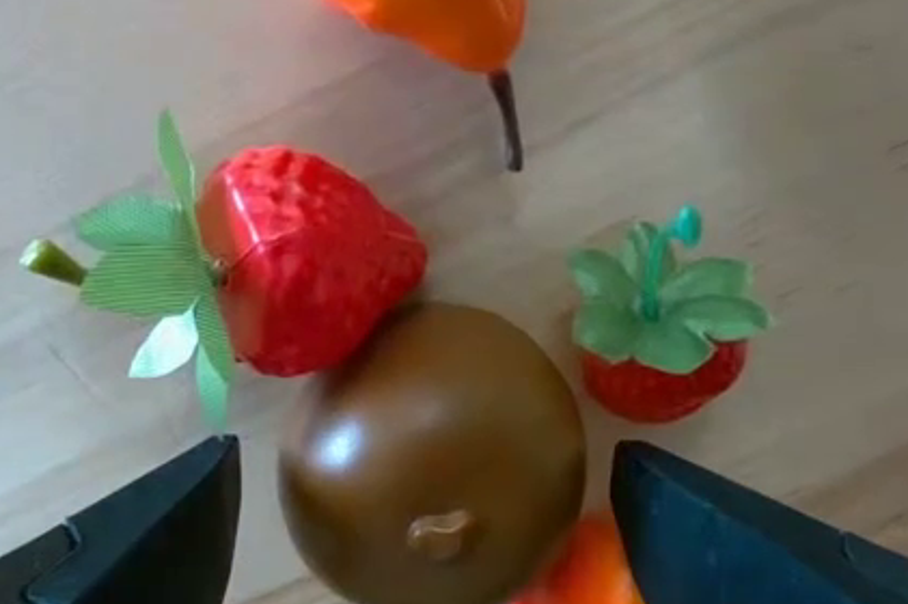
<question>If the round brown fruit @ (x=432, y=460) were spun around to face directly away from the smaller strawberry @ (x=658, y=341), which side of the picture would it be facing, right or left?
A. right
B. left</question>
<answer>B. left</answer>
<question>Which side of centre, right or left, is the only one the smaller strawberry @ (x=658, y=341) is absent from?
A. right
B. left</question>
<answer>B. left</answer>
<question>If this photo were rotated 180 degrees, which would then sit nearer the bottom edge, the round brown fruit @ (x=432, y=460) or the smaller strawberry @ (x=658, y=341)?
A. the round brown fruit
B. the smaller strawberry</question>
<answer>B. the smaller strawberry</answer>
